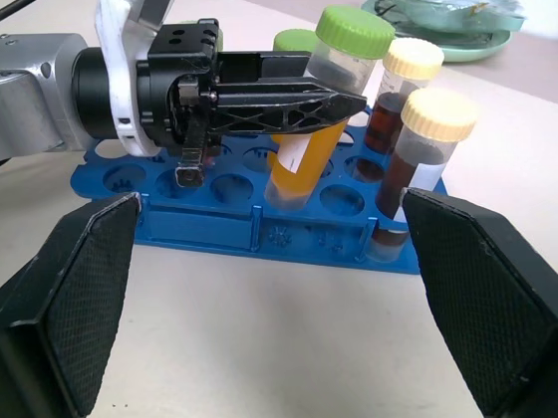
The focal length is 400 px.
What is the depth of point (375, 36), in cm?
16.9
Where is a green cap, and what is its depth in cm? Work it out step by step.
Position in the image: (355, 32)
Edges: (320, 17), (389, 46)
Apparent span = √((389 - 320)² + (46 - 17)²) = 75 px
Physical span ≈ 3.3 cm
Distance = focal length · physical span / apparent span = 400 · 3.3 / 75 = 17.6 cm
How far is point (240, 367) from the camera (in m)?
0.207
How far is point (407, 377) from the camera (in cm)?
20.5
